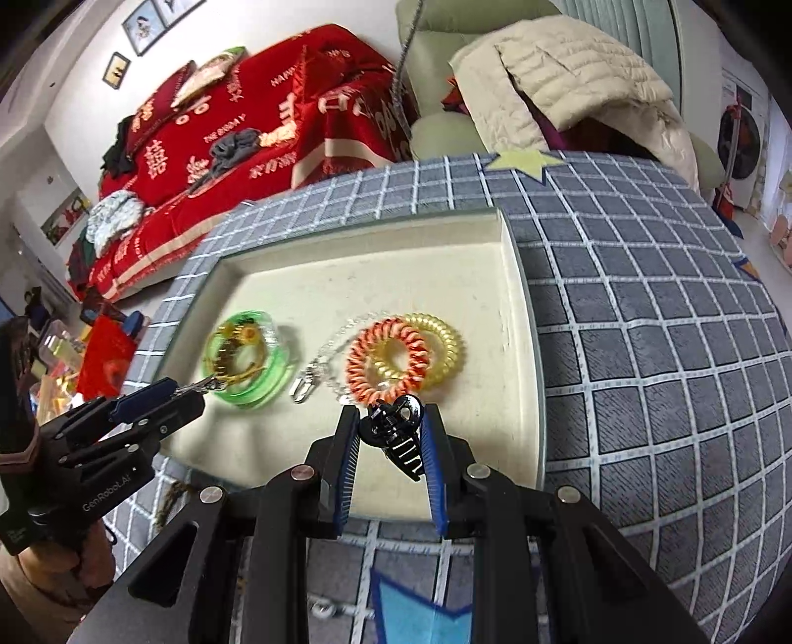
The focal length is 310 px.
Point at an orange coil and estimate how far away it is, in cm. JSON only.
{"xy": [391, 327], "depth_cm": 18.1}
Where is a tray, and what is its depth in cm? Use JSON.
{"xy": [449, 267], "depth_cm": 23.0}
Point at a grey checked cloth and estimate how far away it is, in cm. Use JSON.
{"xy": [631, 410], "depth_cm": 13.1}
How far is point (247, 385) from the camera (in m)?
0.20
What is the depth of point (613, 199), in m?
0.23
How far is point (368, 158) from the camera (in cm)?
77.9
